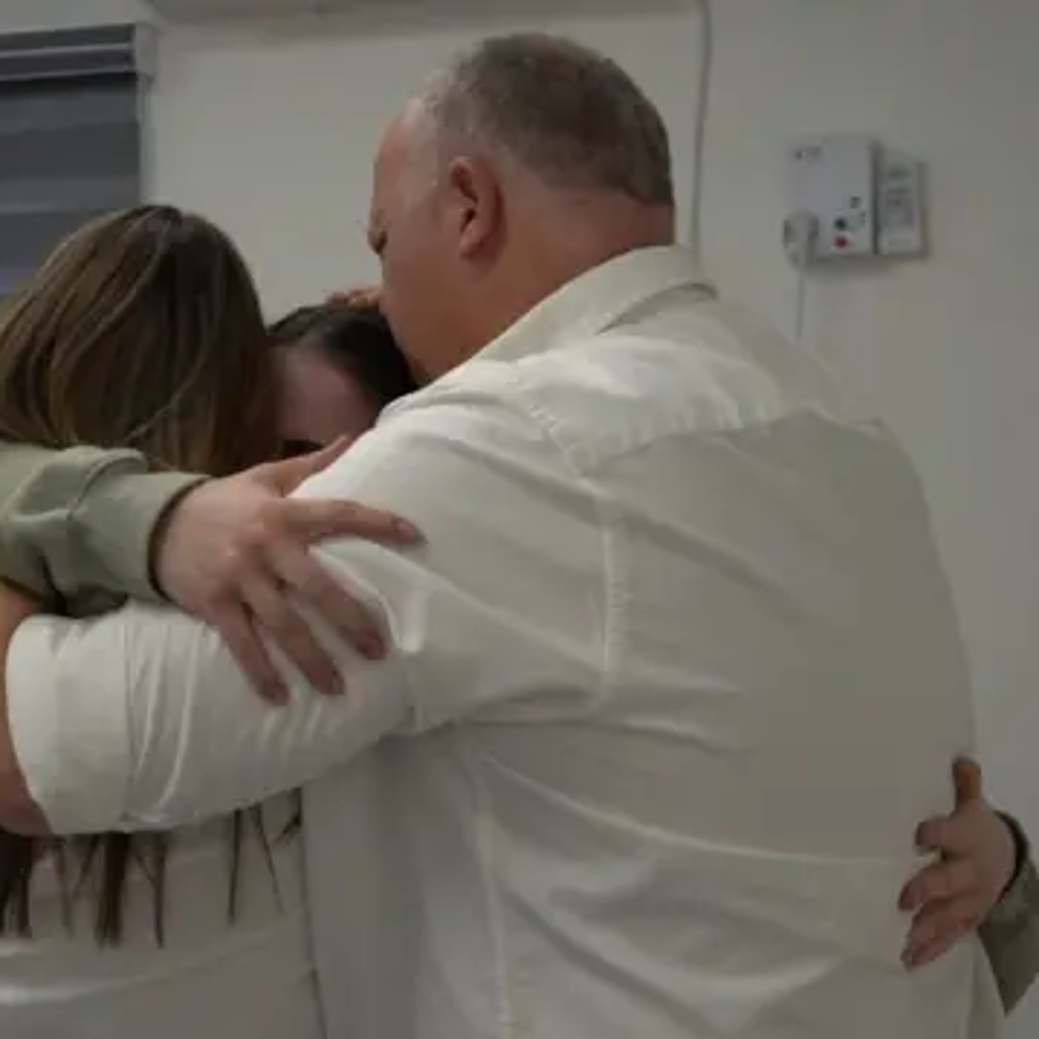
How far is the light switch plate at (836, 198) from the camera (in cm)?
259.8
